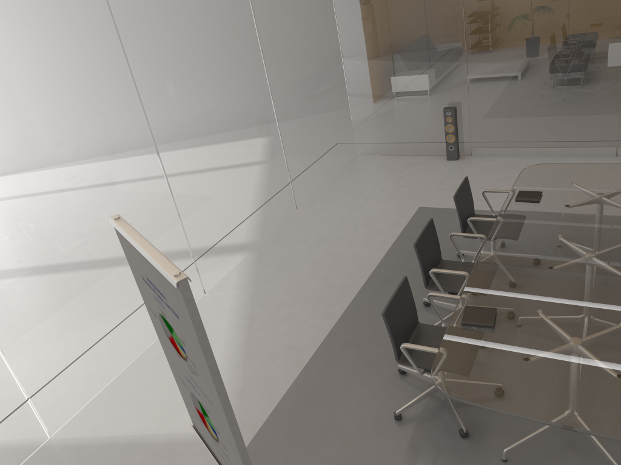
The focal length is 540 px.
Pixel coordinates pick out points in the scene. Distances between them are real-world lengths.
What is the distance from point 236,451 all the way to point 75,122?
10.1 ft

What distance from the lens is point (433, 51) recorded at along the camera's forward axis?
270 inches

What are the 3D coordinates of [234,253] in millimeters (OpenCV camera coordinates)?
(-808, 224, 5755)

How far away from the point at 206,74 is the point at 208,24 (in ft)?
1.56

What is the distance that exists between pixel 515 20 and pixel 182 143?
13.5ft

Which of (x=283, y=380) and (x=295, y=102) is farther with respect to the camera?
(x=295, y=102)

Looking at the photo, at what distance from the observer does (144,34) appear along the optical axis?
449 centimetres

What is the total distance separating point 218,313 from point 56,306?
1500mm

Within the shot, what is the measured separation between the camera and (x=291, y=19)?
6348 mm

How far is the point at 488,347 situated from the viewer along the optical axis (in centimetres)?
295

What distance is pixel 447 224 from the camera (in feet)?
18.8

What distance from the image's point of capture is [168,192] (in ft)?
15.9

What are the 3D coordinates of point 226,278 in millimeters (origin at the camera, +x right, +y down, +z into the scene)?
(-875, 483, 5600)

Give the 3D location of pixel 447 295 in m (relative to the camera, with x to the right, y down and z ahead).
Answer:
(0.90, 0.42, 3.56)

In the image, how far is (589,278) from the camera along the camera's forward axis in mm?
3309

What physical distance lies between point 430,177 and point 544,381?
4509mm

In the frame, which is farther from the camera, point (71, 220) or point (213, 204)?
point (213, 204)

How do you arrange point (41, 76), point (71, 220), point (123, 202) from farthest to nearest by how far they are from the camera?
1. point (123, 202)
2. point (71, 220)
3. point (41, 76)

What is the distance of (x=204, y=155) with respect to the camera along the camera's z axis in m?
5.23

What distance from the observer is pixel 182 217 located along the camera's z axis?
5034 mm

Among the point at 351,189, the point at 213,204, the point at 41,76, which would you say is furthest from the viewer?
the point at 351,189

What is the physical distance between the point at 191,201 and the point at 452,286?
2.56 meters

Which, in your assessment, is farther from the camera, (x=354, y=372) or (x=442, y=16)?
(x=442, y=16)
